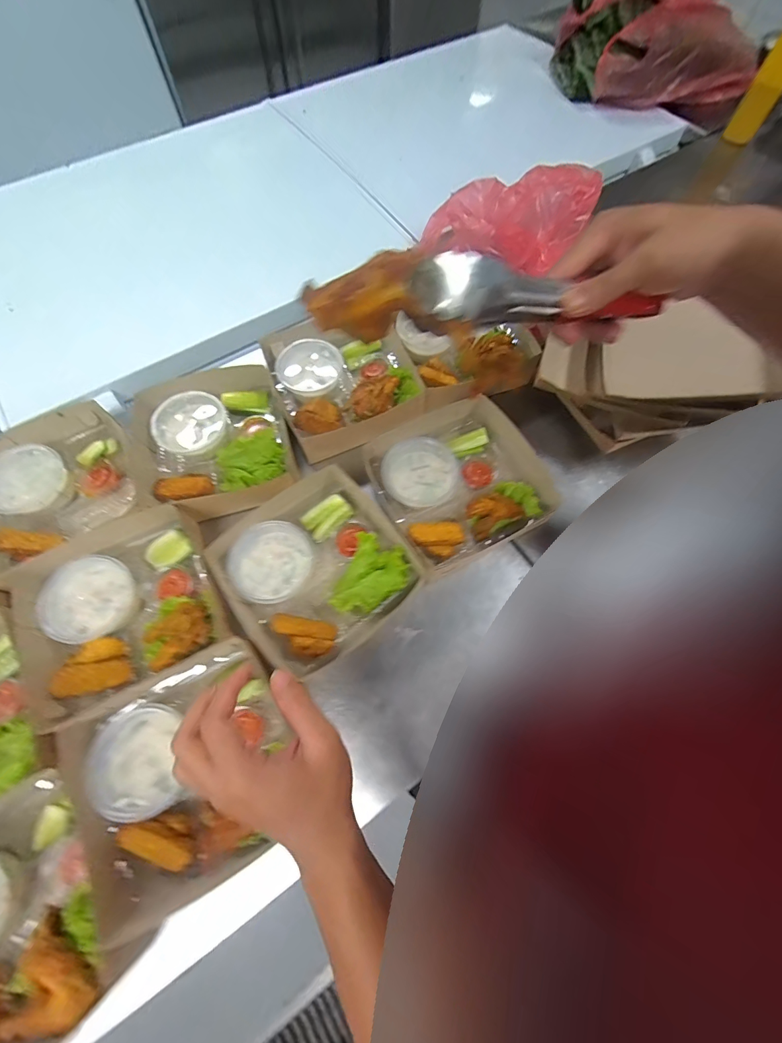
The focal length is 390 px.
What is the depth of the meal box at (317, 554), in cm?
51.1
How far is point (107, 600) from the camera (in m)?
0.462
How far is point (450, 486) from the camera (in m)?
0.526
